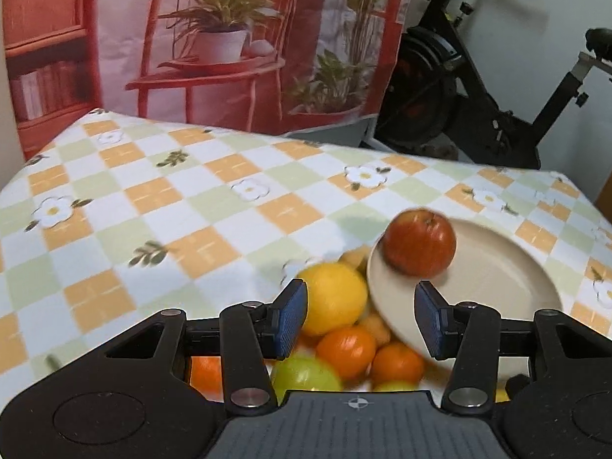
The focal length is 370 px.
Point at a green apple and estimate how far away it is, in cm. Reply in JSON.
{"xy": [298, 372], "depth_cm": 20.4}
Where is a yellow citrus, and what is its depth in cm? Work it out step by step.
Position in the image: (337, 287)
Opposite edges: (330, 262), (336, 328)
Span in the image = sqrt((336 - 330)**2 + (328 - 262)**2) = 66 px
Real span ~ 4.8 cm
Depth = focal length * real span / span in the image = 370 * 4.8 / 66 = 26.9 cm
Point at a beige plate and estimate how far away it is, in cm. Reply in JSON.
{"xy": [491, 272], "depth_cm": 36.6}
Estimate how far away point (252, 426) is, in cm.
5.0
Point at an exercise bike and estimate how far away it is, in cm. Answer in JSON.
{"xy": [422, 106], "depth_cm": 140.8}
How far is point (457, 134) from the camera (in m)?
1.376
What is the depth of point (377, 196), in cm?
45.5
